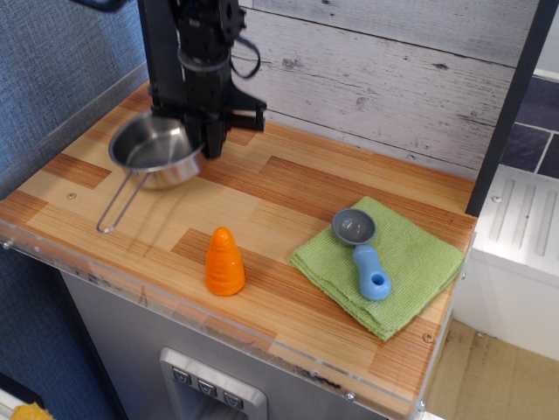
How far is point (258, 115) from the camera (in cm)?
46.0
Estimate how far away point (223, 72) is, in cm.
43.8
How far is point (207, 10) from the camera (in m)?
0.394
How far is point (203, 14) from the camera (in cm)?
39.1
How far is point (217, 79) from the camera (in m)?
0.425
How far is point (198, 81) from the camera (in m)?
0.429
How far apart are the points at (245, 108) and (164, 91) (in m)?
0.072
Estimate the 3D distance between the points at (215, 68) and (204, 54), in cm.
1.3
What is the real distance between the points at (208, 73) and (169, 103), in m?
0.067
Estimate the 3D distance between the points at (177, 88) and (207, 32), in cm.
8.1
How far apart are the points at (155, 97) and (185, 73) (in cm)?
5.0
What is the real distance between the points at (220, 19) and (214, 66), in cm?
4.0
